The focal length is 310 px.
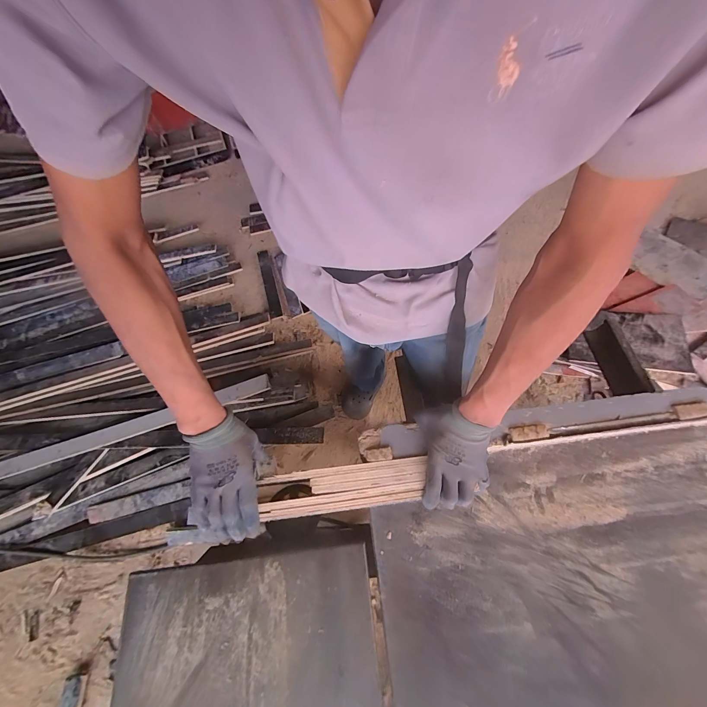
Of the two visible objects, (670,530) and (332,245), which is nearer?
(332,245)

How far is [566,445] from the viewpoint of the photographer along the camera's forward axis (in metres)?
0.570

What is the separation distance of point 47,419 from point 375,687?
5.461 ft

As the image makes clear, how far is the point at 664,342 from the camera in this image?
1.371 m

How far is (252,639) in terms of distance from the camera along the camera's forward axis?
0.468m

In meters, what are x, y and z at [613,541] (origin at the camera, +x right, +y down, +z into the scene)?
(0.422, 0.306, 0.508)

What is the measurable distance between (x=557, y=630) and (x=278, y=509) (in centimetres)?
44.6

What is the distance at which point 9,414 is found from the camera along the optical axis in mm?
1416

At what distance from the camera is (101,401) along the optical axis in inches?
54.97

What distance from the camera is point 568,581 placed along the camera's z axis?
48.7 centimetres

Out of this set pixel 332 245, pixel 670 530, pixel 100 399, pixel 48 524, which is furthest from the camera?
pixel 100 399

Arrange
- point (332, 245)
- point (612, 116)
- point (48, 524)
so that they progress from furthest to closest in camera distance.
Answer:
point (48, 524) → point (332, 245) → point (612, 116)

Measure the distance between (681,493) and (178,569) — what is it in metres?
0.860

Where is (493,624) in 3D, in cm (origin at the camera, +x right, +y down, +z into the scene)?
(20.8, 40.4, 46.5)

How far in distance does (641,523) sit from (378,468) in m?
0.443

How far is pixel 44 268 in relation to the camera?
1863mm

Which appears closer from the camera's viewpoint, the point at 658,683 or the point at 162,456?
the point at 658,683

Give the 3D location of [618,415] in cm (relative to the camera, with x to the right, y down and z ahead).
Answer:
(45.2, 10.6, 53.2)

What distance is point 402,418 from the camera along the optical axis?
1.390 metres

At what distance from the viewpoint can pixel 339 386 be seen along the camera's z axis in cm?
144.8

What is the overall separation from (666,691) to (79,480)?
1696 mm

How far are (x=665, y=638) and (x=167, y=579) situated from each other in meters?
0.753

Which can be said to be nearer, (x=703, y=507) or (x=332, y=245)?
(x=332, y=245)
